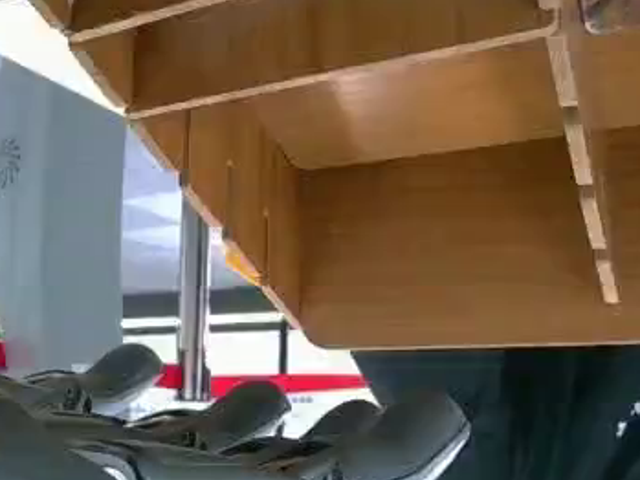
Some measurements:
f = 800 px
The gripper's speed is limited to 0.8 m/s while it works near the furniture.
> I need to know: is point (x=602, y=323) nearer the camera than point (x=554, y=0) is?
Nope
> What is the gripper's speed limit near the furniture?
The speed limit is 0.8 m/s.
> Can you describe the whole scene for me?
A brown wooden shelf unit with open compartments fills much of the upper part of the view. Dark, rounded gripper fingers reach in along the bottom edge, and behind them are a metal post, a grey panel and a white surface with a red stripe.
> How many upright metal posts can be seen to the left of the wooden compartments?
There is one upright metal post.
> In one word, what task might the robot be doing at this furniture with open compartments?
Shelving
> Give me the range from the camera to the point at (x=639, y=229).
0.228 m
